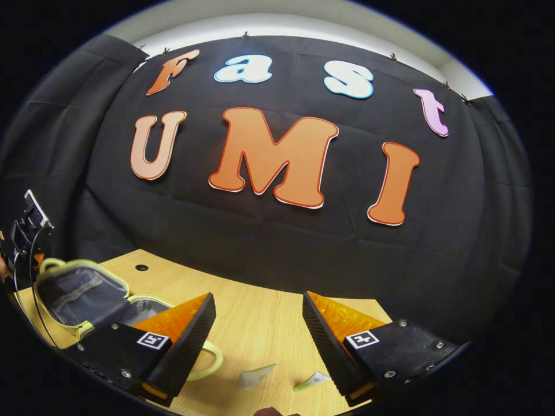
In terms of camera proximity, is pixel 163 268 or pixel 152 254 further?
pixel 152 254

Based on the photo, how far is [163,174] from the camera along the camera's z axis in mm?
570

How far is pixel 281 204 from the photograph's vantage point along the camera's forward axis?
55.7 cm

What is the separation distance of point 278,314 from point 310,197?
43.0 centimetres

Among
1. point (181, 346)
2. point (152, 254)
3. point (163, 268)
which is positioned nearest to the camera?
point (181, 346)

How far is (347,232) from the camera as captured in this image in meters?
0.559

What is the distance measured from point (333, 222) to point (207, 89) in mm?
706

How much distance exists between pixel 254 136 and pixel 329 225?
38.5 cm

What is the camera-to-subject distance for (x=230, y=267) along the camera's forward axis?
0.624 m

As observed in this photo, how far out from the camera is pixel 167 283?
1.655 ft

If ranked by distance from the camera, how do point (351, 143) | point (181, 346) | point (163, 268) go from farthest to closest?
point (163, 268)
point (351, 143)
point (181, 346)

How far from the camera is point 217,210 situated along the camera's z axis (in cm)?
57.6

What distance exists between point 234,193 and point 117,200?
58.1 cm

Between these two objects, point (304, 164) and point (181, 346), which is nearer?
point (181, 346)

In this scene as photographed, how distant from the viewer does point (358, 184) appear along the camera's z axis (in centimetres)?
52.8

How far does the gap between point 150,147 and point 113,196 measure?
0.330 metres

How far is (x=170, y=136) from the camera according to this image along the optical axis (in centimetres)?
55.3

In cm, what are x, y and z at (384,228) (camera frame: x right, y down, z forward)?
(35.8, 7.4, 54.5)

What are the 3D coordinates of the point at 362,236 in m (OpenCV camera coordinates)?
(0.281, 0.101, 0.558)

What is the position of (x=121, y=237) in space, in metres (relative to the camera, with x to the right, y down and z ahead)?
(-0.730, 0.153, 0.636)

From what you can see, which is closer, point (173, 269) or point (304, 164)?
point (304, 164)

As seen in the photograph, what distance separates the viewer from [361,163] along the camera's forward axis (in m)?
0.517

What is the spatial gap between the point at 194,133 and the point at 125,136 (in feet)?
1.379
